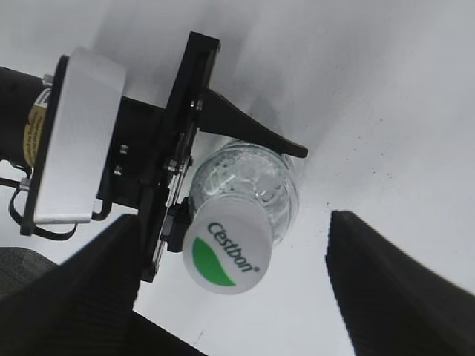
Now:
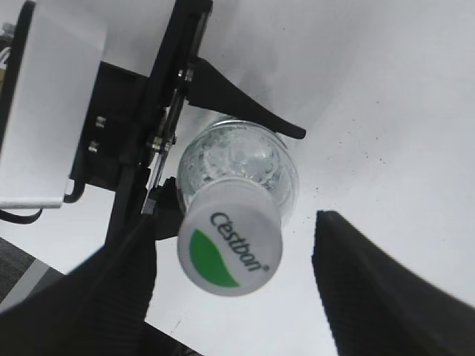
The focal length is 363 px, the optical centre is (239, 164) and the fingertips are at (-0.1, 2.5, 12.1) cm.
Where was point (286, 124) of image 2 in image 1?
[290, 145]
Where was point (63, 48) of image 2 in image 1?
[90, 91]
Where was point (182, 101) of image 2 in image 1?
[195, 128]
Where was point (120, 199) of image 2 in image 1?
[142, 215]
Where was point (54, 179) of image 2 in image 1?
[83, 198]
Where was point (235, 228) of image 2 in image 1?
[228, 235]
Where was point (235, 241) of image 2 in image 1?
[229, 246]
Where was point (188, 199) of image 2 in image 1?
[195, 213]
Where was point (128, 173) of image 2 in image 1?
[148, 193]
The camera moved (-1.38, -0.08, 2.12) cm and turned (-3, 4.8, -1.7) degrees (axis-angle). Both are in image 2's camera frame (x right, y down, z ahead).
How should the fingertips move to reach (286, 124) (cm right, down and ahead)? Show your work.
Same point in image 1: (290, 145)
Lens distortion: small
Corrected for the turn = (290, 145) rotated by (3, -4.8, 1.7) degrees = (260, 127)
Parallax in x = 260 - 286 = -26 px
Pixels from centre = 260 - 239 = 21 px
Depth = (focal length * move right - pixels from centre * move ahead) / parallax = (363 * (-1.38) - 21 * 2.12) / (-26) = (-500.94 - 44.52) / (-26) = -545.46 / (-26) = 21.0 cm
Right of the camera = (x - centre x) * depth / focal length = (286 - 239) * 21.0 / 363 = 2.7 cm
Down from the camera = (y - centre y) * depth / focal length = (124 - 164) * 21.0 / 363 = -2.3 cm
Offset = (right, down, depth) - fingertips = (2.7, -2.3, 21.0) - (-0.1, 2.5, 12.1) = (2.8, -4.8, 8.9) cm
Is that point where the fingertips would close? no
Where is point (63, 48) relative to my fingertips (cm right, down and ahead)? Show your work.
Same point in image 1: (90, 91)
Lens distortion: small
Corrected for the turn = (90, 91) rotated by (3, -4.8, 1.7) degrees = (54, 63)
Parallax in y = 63 - 48 = 15 px
Pixels from centre = 63 - 164 = -101 px
Depth = (focal length * move down - pixels from centre * move ahead) / parallax = (363 * (-0.08) - (-101) * 2.12) / 15 = (-29.04 - (-214.12)) / 15 = 185.08 / 15 = 12.3 cm
Right of the camera = (x - centre x) * depth / focal length = (63 - 239) * 12.3 / 363 = -6.0 cm
Down from the camera = (y - centre y) * depth / focal length = (48 - 164) * 12.3 / 363 = -3.9 cm
Offset = (right, down, depth) - fingertips = (-6.0, -3.9, 12.3) - (-0.1, 2.5, 12.1) = (-5.9, -6.4, 0.2) cm
Is that point where the fingertips would close? no
